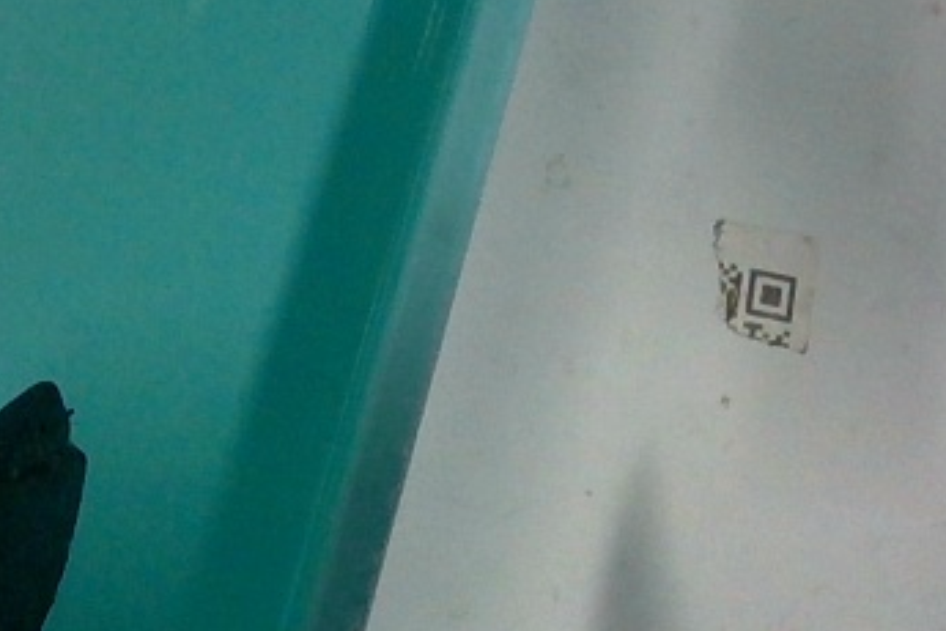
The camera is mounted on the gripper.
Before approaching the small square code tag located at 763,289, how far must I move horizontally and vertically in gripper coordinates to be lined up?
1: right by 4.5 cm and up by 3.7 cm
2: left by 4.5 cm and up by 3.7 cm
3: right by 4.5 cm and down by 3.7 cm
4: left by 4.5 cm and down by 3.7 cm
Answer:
3
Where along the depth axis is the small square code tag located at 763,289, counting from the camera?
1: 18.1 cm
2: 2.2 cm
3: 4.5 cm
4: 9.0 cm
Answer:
1
